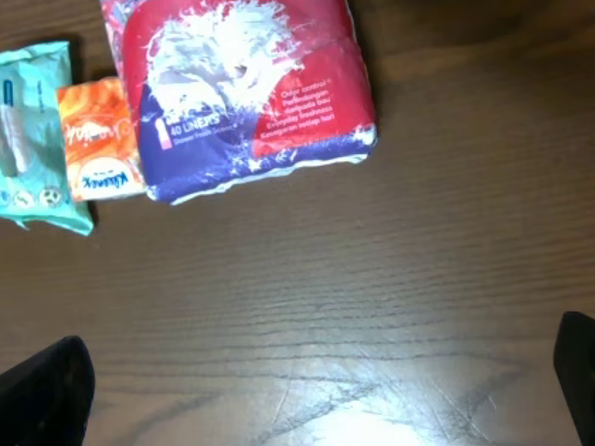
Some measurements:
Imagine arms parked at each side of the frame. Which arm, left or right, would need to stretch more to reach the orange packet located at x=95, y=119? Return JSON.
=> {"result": "right"}
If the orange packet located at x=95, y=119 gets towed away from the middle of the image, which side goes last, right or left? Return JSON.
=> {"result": "right"}
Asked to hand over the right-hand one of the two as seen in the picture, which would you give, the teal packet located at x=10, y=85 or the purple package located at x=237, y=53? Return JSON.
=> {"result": "the purple package"}
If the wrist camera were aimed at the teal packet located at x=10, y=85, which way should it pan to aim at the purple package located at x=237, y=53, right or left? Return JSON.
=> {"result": "right"}
